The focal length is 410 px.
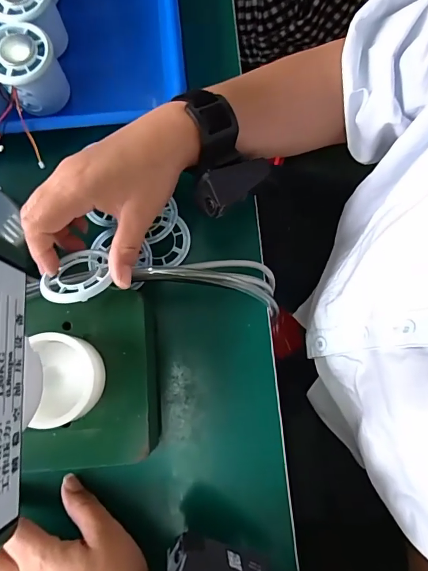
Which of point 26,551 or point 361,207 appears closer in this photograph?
point 26,551

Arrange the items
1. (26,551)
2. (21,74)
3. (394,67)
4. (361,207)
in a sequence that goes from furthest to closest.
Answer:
(361,207), (21,74), (394,67), (26,551)

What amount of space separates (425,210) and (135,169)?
0.190 metres

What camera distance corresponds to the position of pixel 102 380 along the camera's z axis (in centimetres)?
28.7

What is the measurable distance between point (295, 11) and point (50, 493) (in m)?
0.772

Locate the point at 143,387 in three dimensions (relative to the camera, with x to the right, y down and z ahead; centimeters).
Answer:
(-5.2, 7.5, 30.1)

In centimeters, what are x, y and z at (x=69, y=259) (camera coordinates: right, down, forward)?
(-11.1, -2.0, 31.5)

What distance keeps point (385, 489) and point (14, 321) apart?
1.124 feet

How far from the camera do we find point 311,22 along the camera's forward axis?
2.256 ft

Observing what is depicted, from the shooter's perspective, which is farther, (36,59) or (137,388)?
(36,59)

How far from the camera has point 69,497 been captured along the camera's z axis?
1.003 feet

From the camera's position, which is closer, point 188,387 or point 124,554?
point 124,554

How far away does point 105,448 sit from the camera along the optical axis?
11.30 inches

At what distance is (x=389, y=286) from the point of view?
11.24 inches

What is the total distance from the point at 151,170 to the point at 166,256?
0.305ft

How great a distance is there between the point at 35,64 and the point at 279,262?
1.294 ft

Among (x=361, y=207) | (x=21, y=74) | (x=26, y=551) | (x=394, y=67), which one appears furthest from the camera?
(x=361, y=207)

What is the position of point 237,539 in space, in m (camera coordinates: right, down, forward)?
(0.019, 0.205, 0.333)

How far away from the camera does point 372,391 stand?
12.14 inches

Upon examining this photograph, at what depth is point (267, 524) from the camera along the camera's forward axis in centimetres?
33.6

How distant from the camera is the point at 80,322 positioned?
0.996 ft

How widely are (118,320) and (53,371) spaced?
2.20 inches

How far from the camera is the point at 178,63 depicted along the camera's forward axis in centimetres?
57.4
